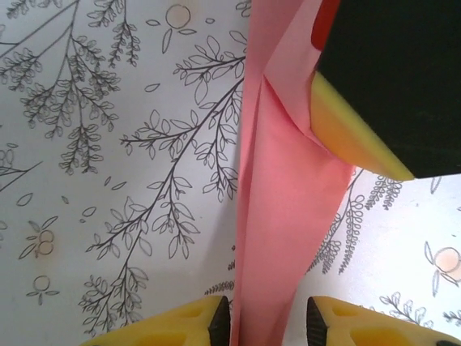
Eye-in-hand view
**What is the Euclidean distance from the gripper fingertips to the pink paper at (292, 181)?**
approximately 4.0 centimetres

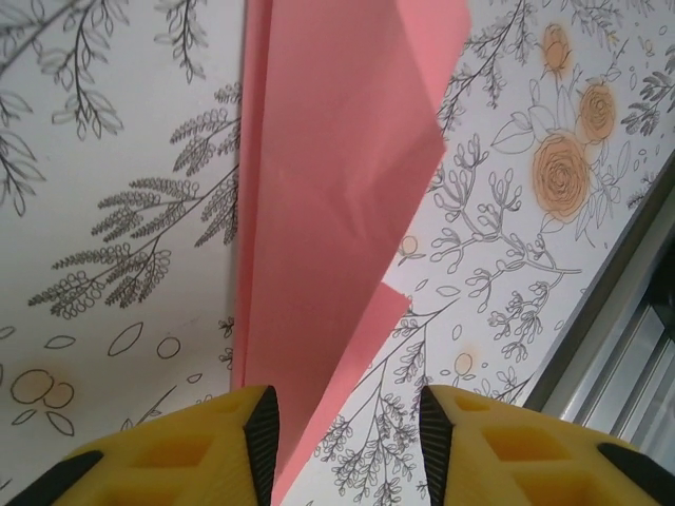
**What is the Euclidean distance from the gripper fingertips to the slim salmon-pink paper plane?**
approximately 9.8 centimetres

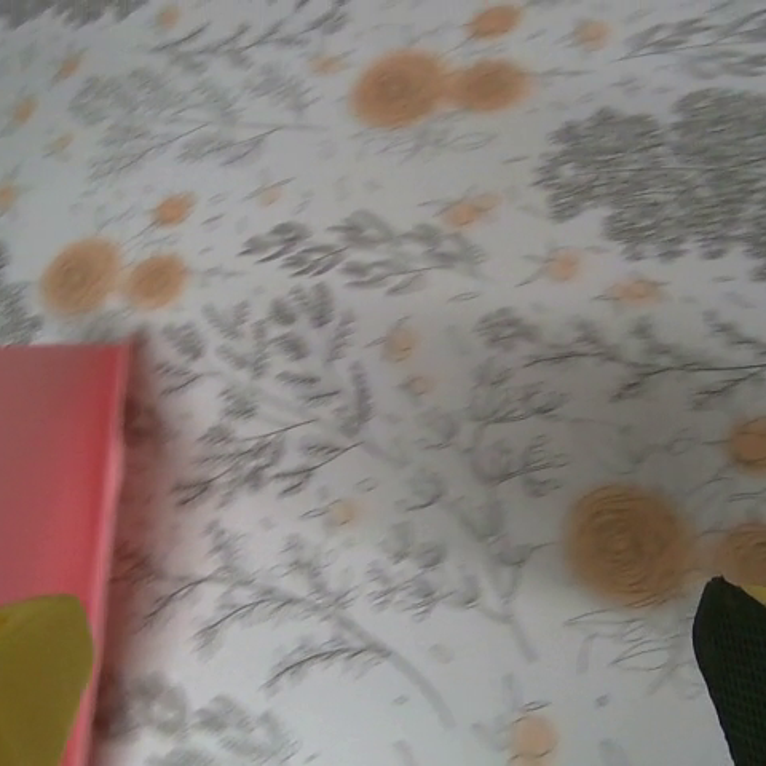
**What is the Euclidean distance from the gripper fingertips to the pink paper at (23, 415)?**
approximately 18.5 centimetres

